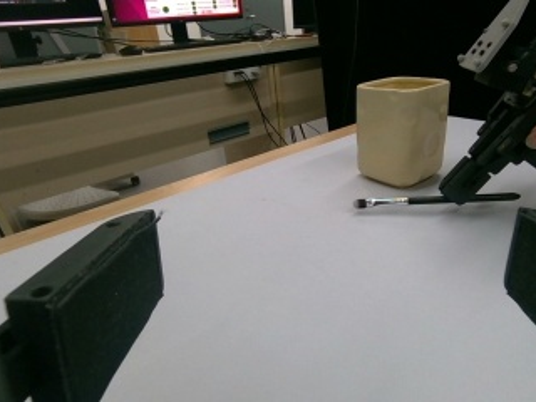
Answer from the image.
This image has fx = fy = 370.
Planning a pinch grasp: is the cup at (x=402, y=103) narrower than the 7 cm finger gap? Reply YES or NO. NO.
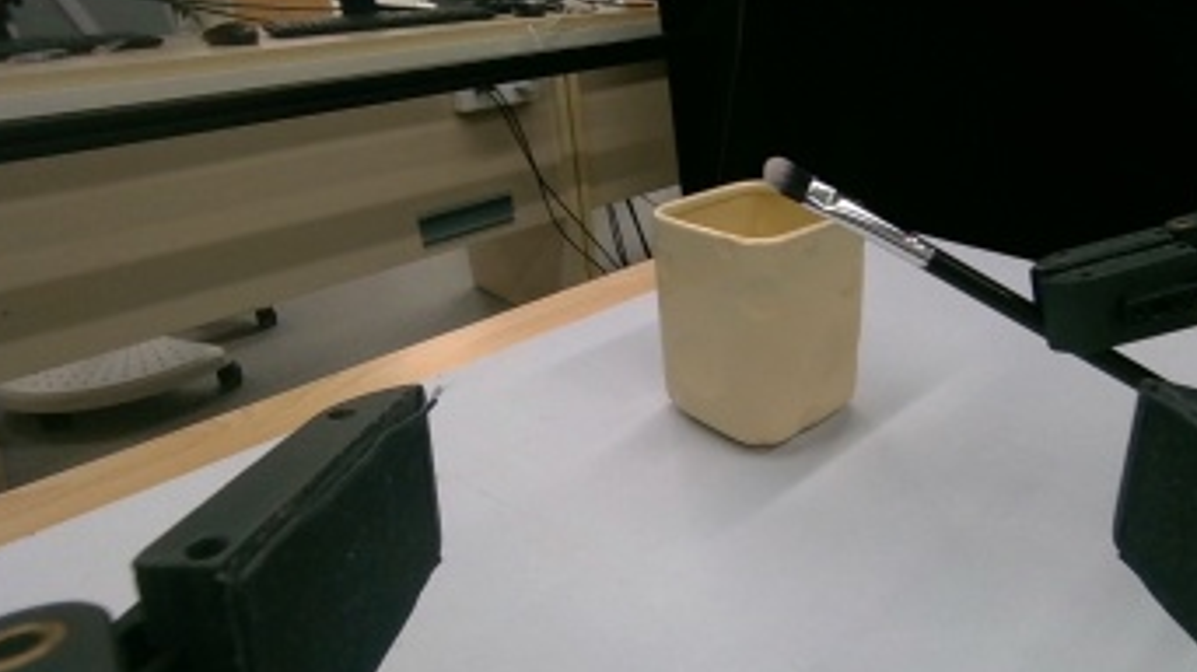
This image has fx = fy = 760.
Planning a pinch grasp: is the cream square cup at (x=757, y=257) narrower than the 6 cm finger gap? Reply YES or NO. NO.
